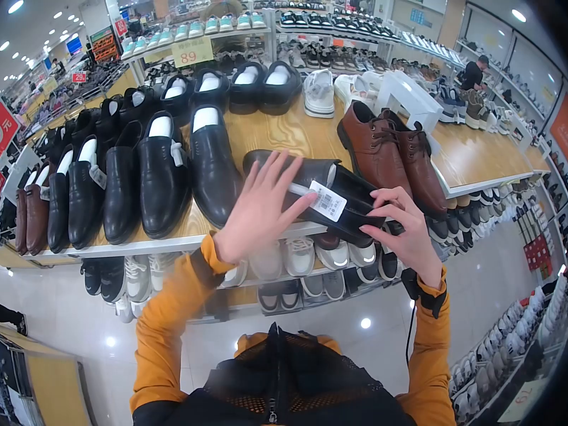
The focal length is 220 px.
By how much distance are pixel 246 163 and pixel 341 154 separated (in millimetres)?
217

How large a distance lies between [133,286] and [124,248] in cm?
36.8

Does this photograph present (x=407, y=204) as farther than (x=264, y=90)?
No

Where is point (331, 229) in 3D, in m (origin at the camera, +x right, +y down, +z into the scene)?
(0.082, 0.029, 0.368)

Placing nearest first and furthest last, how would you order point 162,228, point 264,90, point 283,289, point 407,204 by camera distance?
point 407,204 → point 162,228 → point 264,90 → point 283,289

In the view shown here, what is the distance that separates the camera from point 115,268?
1.888 ft

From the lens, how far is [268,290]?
98.0 centimetres

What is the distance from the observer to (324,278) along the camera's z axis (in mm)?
944

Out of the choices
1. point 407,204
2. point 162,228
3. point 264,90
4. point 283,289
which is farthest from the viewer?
point 283,289

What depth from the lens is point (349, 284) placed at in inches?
45.98

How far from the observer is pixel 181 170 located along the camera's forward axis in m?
0.383

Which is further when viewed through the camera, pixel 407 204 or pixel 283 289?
pixel 283 289

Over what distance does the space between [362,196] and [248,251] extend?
0.207m

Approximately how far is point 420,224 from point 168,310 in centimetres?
38.1

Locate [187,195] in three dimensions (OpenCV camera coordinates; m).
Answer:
(-0.181, -0.034, 0.381)

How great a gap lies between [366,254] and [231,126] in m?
0.571

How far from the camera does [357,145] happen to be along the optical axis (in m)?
0.427

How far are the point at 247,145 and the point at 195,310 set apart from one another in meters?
0.357

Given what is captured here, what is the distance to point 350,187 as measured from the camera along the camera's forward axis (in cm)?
36.3

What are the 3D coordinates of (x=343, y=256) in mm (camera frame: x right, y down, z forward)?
(191, 138, 673)

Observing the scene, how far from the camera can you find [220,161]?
0.364m

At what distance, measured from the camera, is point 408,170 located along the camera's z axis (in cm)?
39.0
